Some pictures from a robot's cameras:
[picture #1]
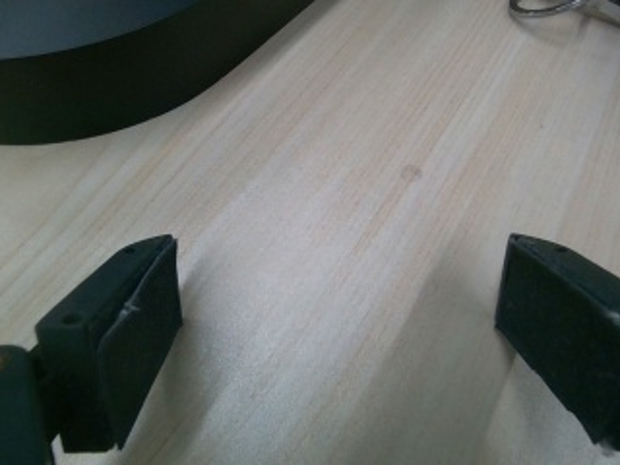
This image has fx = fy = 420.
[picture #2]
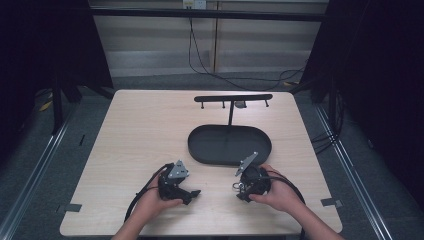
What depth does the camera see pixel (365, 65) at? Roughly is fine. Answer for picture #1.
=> ~147 mm.
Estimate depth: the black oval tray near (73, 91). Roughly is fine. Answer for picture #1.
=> ~114 mm.
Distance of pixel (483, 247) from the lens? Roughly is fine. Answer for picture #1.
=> ~114 mm.
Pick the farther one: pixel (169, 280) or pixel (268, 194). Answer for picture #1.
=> Pixel (268, 194).
